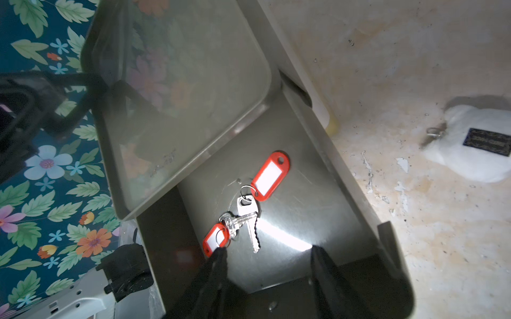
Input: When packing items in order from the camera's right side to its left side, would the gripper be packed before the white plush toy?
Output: no
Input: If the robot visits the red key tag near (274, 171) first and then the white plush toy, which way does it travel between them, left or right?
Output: right
